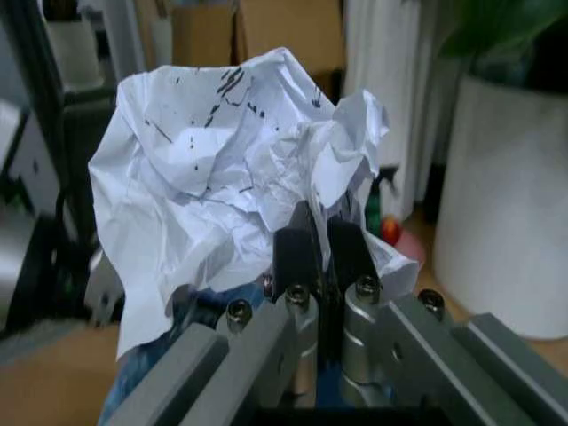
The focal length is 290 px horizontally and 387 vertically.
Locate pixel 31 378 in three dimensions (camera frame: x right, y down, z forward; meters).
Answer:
(-0.574, 0.282, 0.646)

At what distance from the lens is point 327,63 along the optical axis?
88.1 centimetres

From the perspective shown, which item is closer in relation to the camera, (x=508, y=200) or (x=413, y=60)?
(x=508, y=200)

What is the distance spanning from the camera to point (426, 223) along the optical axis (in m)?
0.993

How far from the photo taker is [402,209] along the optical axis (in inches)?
39.81

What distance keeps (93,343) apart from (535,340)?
1045 millimetres

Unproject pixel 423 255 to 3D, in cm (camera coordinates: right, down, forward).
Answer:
(43.2, 9.1, 85.4)

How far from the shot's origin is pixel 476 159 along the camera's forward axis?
2.017ft

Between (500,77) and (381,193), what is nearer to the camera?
(500,77)

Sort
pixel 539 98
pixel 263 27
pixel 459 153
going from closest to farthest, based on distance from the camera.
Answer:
pixel 539 98 < pixel 459 153 < pixel 263 27

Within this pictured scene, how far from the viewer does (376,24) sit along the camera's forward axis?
77.8 centimetres

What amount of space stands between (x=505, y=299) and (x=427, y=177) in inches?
19.85

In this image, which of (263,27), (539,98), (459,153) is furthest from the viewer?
(263,27)

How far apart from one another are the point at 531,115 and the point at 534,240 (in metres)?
0.196

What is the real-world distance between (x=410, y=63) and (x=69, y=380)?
40.95 inches

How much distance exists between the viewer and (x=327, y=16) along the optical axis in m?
0.875

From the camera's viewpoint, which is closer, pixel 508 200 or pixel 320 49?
pixel 508 200

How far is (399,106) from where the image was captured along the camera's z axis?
0.819 metres

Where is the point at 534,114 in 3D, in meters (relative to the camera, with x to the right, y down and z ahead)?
(0.463, -0.138, 0.510)

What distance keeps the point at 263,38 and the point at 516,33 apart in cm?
57.6

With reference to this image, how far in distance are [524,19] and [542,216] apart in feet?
1.110

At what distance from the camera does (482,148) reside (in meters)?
0.597

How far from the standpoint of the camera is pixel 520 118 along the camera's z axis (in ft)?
1.732
